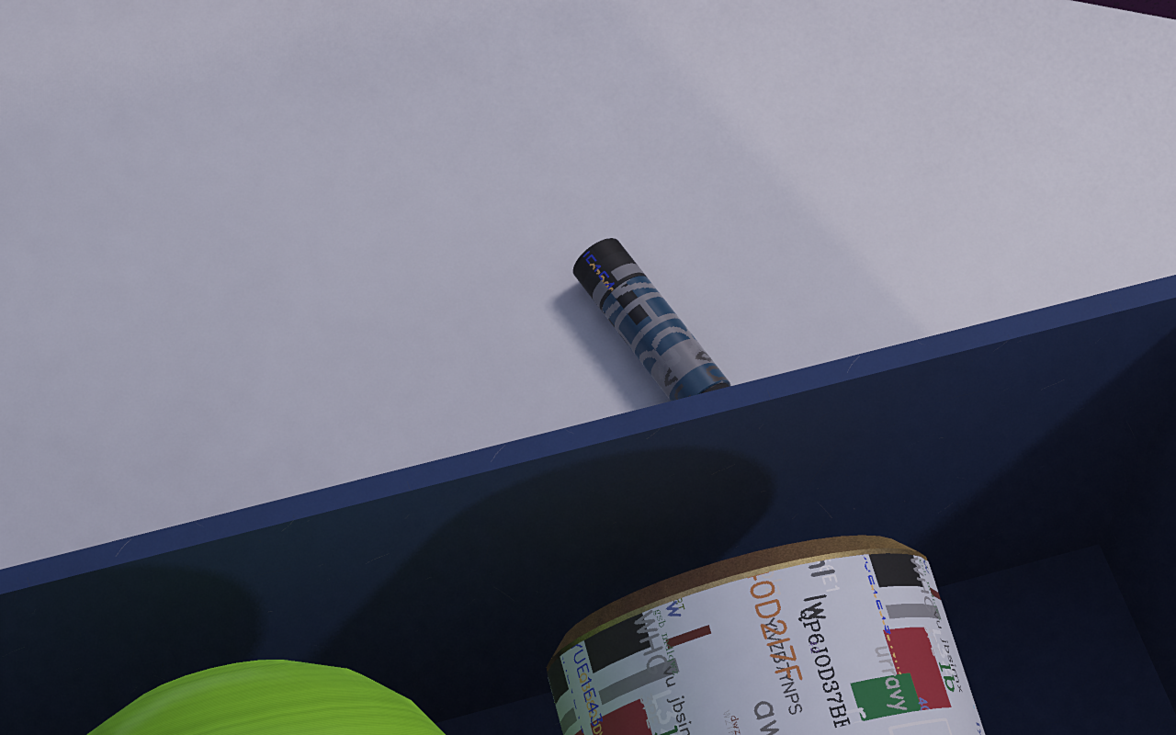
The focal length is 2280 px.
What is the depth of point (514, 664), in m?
0.505
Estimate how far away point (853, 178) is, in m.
0.603
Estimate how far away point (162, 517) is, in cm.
54.9
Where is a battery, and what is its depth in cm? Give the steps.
Location: (647, 322)
Opposite edges: (627, 342), (670, 308)
Apparent span = √((670 - 627)² + (342 - 308)²) = 55 px
Actual span ≈ 1.4 cm
Distance = focal length × actual span / apparent span = 2280 × 1.4 / 55 = 58.0 cm
